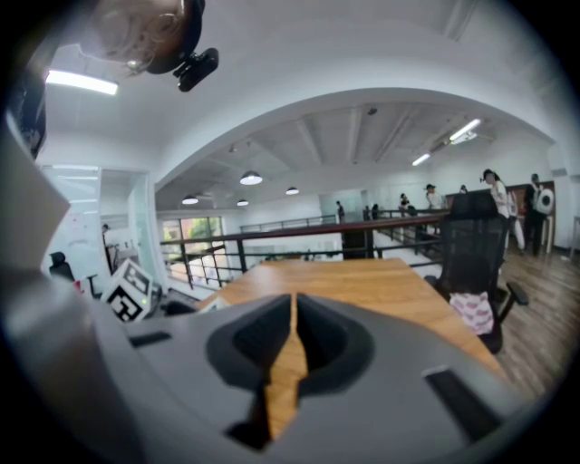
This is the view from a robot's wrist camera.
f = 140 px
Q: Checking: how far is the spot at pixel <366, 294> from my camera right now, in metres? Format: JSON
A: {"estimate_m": 0.5}
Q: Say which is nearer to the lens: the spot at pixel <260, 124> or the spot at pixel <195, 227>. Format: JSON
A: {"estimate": "spot at pixel <260, 124>"}
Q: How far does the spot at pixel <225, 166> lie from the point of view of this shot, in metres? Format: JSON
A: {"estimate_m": 4.8}
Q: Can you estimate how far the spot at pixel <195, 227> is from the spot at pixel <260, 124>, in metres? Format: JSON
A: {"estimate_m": 6.4}
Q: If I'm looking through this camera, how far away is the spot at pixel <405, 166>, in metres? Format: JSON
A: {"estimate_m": 5.1}
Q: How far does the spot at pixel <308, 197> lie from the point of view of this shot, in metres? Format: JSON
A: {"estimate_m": 6.8}
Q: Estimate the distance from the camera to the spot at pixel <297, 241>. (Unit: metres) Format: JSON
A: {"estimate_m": 7.1}
